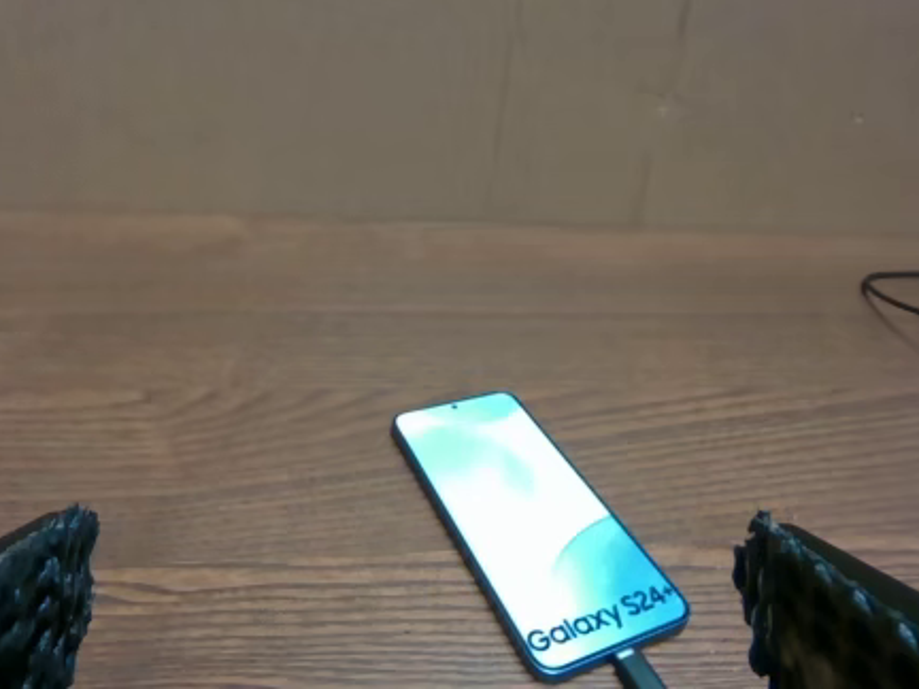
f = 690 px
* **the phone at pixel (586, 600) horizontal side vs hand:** right
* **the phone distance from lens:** 11.0 inches
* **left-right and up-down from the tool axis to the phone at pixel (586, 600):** 2.6 inches right, 6.2 inches down
